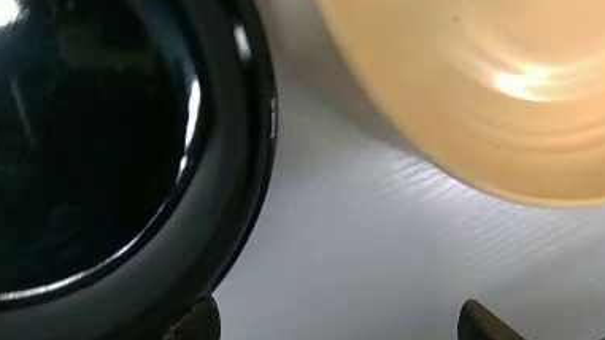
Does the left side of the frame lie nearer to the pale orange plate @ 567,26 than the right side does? no
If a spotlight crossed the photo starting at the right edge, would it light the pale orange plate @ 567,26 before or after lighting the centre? before
